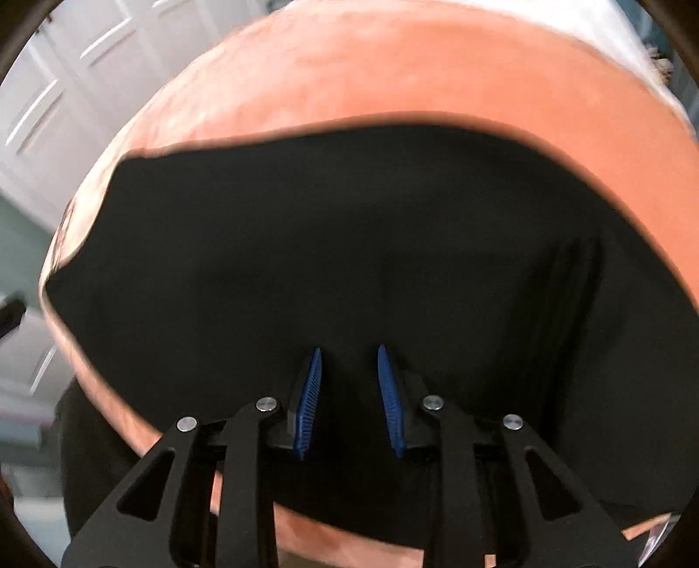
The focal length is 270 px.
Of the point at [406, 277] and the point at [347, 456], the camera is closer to the point at [347, 456].
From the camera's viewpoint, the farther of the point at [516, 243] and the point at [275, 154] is the point at [275, 154].
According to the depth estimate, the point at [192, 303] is 15.3 cm from the camera.
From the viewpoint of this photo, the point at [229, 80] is 28.8 cm away.
